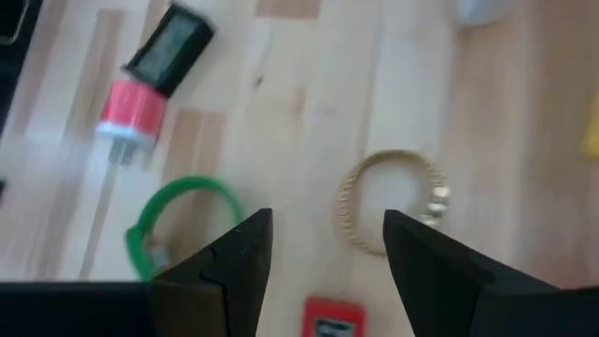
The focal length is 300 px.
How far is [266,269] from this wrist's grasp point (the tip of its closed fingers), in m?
0.03

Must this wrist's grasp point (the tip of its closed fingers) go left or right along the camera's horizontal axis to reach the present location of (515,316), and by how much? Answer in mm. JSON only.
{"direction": "right", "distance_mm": 25}

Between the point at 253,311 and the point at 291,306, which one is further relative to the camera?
the point at 291,306

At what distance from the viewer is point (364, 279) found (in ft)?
0.58

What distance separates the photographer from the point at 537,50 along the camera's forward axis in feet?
0.60

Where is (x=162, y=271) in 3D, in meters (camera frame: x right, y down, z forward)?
(-0.075, 0.055, 0.166)

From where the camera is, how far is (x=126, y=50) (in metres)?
0.23

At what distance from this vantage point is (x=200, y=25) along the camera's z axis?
0.21 m

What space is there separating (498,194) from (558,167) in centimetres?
3.6

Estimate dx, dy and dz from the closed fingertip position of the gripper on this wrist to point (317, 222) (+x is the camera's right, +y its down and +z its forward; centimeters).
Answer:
(0.0, 1.3, 7.7)

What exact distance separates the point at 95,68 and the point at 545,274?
1.066ft

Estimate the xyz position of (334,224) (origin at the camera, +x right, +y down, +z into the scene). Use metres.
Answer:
(0.021, 0.033, 0.184)

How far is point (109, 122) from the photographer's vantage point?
18.8cm

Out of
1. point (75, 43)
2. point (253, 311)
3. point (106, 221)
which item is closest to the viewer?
point (253, 311)

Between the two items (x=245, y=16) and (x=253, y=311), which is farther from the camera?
(x=245, y=16)

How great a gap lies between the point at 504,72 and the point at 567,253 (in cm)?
10.9

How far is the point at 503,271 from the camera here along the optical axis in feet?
0.21

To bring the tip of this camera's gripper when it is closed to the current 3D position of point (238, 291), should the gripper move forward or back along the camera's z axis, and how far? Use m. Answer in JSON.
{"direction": "back", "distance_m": 0.041}

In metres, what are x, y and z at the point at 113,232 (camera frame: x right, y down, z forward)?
(-0.126, 0.042, 0.204)

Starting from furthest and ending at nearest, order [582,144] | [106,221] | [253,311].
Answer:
[106,221]
[582,144]
[253,311]

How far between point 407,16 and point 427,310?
0.620ft

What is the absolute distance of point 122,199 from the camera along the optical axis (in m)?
0.21

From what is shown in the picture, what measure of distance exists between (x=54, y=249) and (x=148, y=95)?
0.415ft

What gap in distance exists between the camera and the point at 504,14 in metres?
0.19

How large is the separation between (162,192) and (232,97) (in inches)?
3.06

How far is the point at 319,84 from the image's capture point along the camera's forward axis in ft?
0.66
